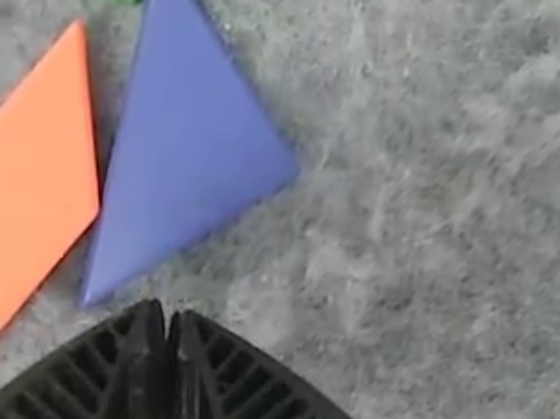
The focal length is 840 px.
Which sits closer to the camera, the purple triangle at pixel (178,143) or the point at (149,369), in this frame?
The point at (149,369)
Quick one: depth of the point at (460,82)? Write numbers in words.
Seven inches
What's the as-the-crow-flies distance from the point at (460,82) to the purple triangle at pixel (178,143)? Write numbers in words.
Two inches
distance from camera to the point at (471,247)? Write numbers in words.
Seven inches
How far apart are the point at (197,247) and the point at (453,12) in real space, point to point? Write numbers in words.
Three inches
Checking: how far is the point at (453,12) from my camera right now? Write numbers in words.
Seven inches
